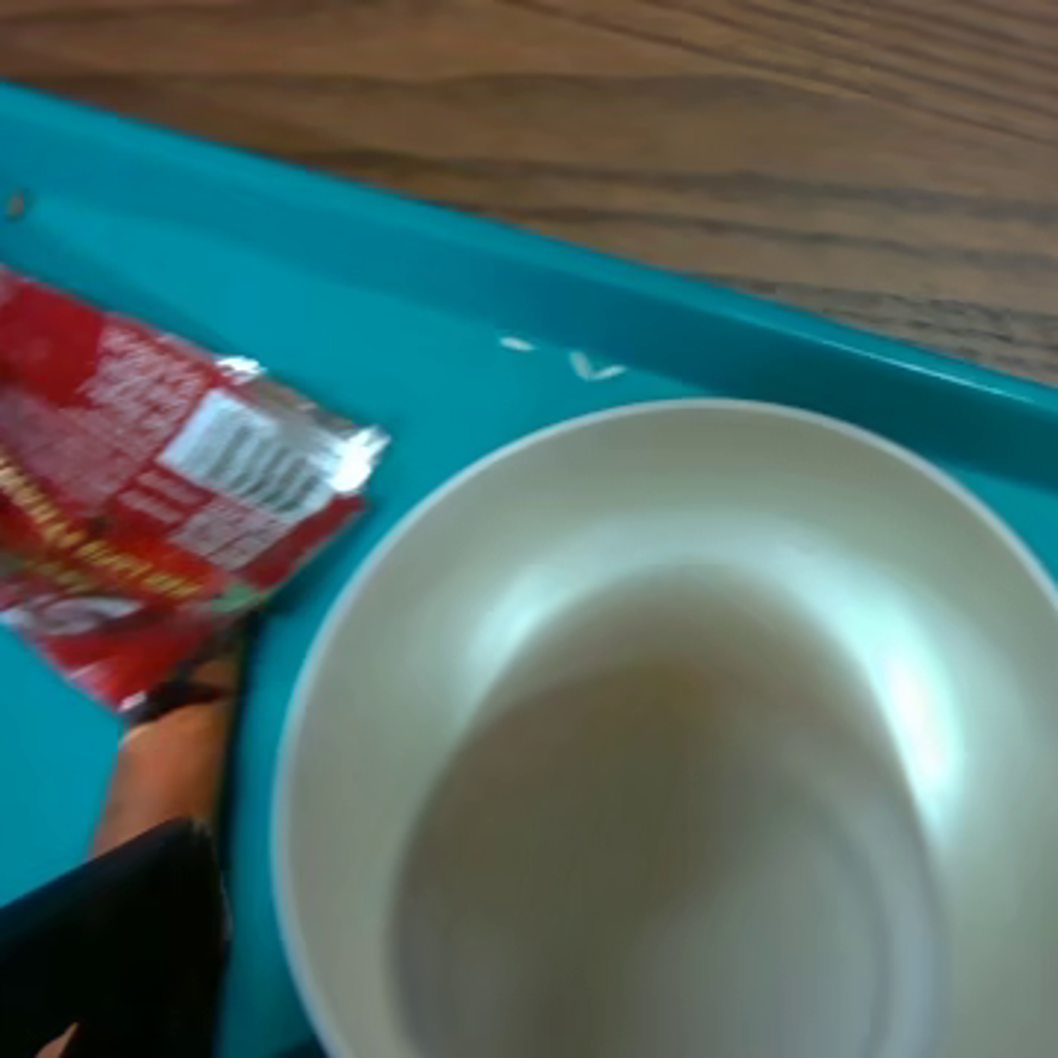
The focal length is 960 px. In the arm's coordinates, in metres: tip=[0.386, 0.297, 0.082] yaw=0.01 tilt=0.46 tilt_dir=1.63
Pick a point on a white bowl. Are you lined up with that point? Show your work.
White bowl: pixel (703, 818)
Going straight down, the gripper lands at: (684, 738)
Gap right in the image: about 0.003 m
Gap up in the image: about -0.014 m
Image right, in the arm's axes = (cos(yaw), sin(yaw)) = (cos(0.01), sin(0.01)) = (1.000, 0.010)
Image up, in the arm's axes = (-sin(yaw), cos(yaw)) = (-0.010, 1.000)
Move = gap right * image right + gap up * image up = 0.003 * (1.000, 0.010) + (-0.014) * (-0.010, 1.000) = (0.003, -0.014) m
Goal = tip + move = (0.386, 0.297) + (0.003, -0.014) = (0.389, 0.283) m
Length of the move = sqrt(0.003^2 + (-0.014)^2) = 0.014 m
Lined up (within 0.02 m)? 0.014 < 0.02, so yes
